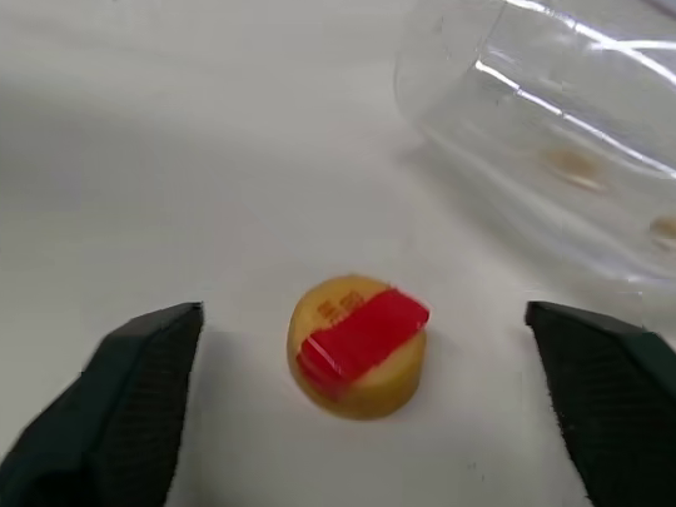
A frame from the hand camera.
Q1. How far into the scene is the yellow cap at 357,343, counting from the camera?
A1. It's roughly 10.1 cm from the lens.

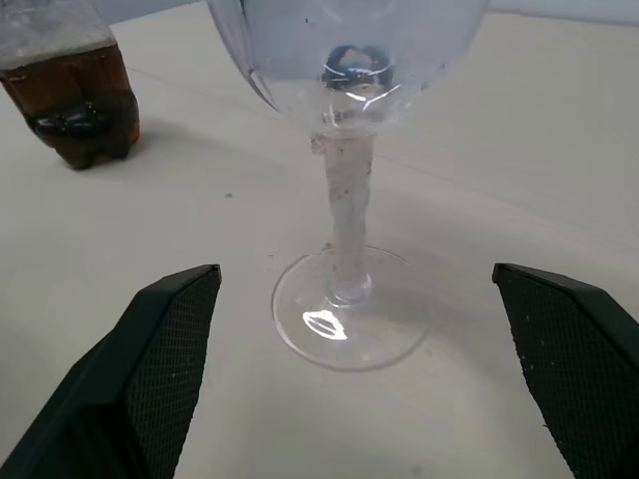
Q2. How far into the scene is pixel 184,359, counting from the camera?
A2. It's roughly 7.7 cm from the lens.

